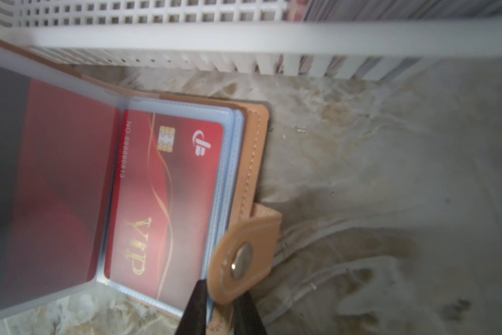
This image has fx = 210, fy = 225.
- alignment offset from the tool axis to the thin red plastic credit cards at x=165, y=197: left: 2.7cm, then up: 3.4cm
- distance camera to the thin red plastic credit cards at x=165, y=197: 9.9cm
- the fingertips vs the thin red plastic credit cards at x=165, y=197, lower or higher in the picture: lower
